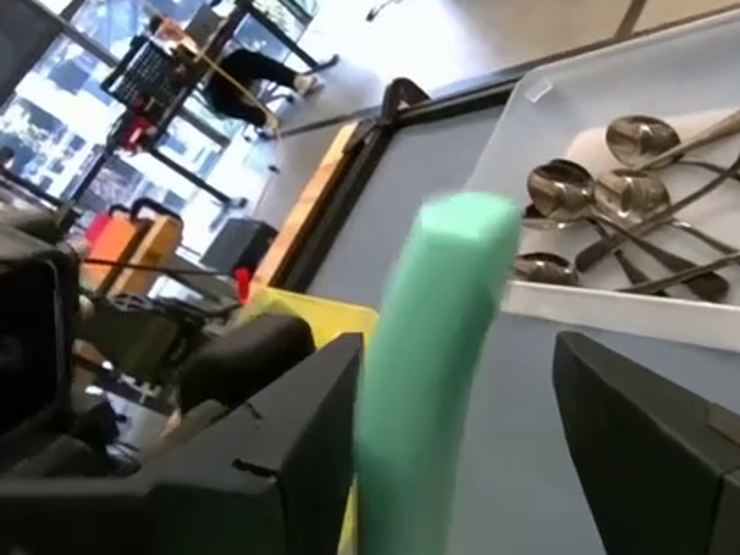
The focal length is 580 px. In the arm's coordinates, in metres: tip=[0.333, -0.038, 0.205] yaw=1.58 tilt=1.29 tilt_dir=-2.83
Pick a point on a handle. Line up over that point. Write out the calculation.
Handle: pixel (431, 339)
Going straight down, the gripper lands: right of the picture
Error right in the picture ≈ 0.010 m (as if seen from straight overhead; perspective puts the point's pixel left of the landing spot)
Error up in the picture ≈ -0.011 m
Picture right, in the arm's axes = (cos(yaw), sin(yaw)) = (cos(1.58), sin(1.58)) = (-0.009, 1.000)
Picture up, in the arm's axes = (-sin(yaw), cos(yaw)) = (-1.000, -0.009)
Move = error right × picture right + error up × picture up = 0.010 × (-0.009, 1.000) + (-0.011) × (-1.000, -0.009) = (0.011, 0.010) m
New position = tip + move = (0.333, -0.038) + (0.011, 0.010) = (0.344, -0.028) m
Distance to move = √(0.011² + 0.010²) = 0.015 m
Lined up to begin with (within 0.02 m)? 0.015 < 0.02, so yes
